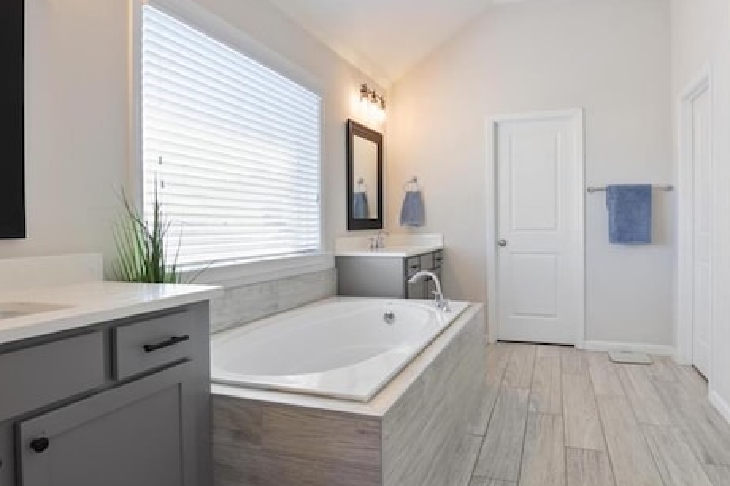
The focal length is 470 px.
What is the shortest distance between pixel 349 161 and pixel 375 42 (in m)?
0.93

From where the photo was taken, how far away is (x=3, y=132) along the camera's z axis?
1463 millimetres

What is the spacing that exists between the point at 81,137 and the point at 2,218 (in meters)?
0.38

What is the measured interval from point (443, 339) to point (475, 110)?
250cm

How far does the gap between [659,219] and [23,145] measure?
12.7ft

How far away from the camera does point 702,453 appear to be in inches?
82.0

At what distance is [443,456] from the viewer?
1.90 metres

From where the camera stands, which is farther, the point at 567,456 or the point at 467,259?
the point at 467,259

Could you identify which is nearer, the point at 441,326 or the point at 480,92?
the point at 441,326

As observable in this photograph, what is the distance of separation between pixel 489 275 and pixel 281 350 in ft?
7.22

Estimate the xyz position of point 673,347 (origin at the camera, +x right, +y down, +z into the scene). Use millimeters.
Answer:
(2381, 797, 3519)

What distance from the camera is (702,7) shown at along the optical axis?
267 centimetres

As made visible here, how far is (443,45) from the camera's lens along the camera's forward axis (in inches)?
161

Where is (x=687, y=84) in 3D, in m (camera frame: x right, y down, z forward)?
(2.20, -1.07, 2.99)

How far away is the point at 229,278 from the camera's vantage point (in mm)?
2418

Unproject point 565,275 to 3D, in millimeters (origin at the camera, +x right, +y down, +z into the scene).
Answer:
(1687, 267, 3863)

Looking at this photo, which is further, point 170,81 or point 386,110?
point 386,110

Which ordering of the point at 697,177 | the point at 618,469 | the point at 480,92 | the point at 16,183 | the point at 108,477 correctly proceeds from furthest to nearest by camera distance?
1. the point at 480,92
2. the point at 697,177
3. the point at 618,469
4. the point at 16,183
5. the point at 108,477

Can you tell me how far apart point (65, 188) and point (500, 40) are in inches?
138

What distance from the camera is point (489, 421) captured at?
2.49m

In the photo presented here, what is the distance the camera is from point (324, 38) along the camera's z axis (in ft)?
10.4

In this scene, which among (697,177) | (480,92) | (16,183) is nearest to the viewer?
(16,183)

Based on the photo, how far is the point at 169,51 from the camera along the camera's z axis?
2.06m
